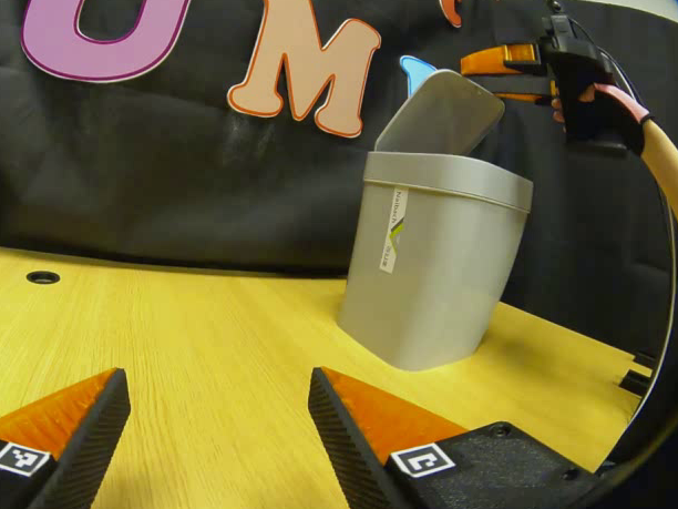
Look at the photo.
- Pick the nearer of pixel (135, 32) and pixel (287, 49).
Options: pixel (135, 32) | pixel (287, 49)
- pixel (135, 32)
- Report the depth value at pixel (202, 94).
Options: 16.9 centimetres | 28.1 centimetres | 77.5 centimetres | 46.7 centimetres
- 46.7 centimetres
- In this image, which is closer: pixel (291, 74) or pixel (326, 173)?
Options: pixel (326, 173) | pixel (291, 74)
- pixel (291, 74)
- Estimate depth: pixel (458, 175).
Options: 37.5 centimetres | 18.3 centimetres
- 37.5 centimetres
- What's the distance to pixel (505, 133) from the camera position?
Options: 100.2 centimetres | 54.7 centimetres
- 100.2 centimetres
